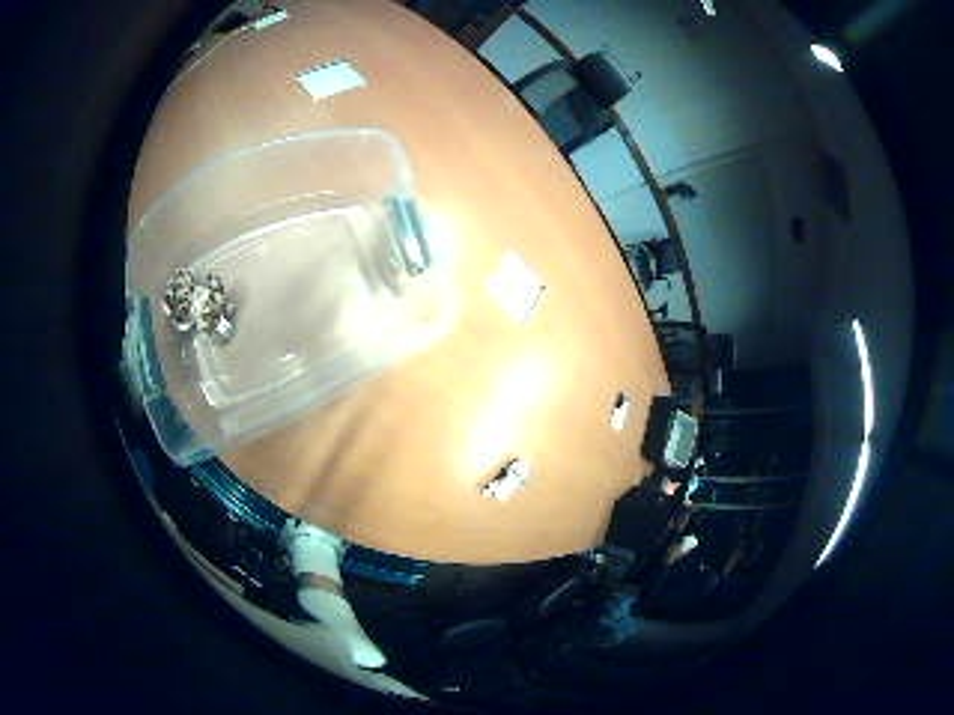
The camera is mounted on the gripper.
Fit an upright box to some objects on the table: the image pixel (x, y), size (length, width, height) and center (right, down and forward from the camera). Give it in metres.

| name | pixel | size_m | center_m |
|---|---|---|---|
| white paper card | [511, 481] | [0.127, 0.115, 0.044] | [0.064, 0.327, 0.535] |

